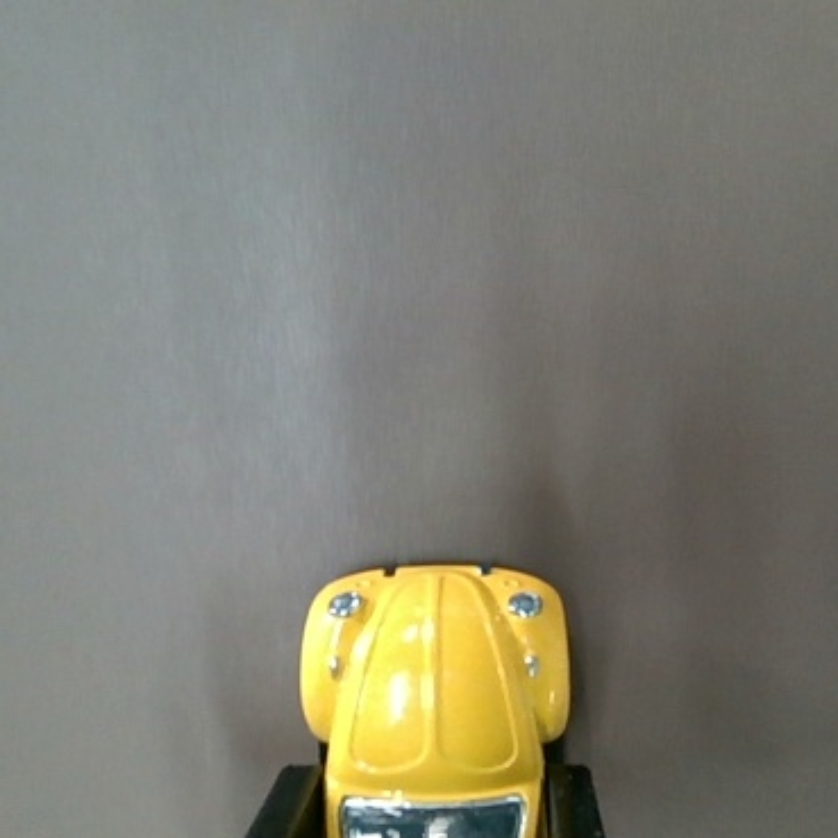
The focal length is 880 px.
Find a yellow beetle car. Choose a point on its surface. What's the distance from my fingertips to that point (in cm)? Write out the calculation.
Where the fingertips would meet: at (433, 812), depth ≈ 16.4 cm
Yellow beetle car: at (432, 664), depth ≈ 14.5 cm
Forward = object depth − fingertip depth = 14.5 − 16.4 = -1.9 cm
Right of the fingertips ≈ 0.1 cm
Down from the fingertips ≈ -3.2 cm
Distance = √(forward² + right² + down²) = √((-1.9)² + 0.1² + (-3.2)²) = 3.7 cm
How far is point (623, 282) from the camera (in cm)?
15.9
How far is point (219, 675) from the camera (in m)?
0.167
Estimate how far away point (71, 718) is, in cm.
16.8
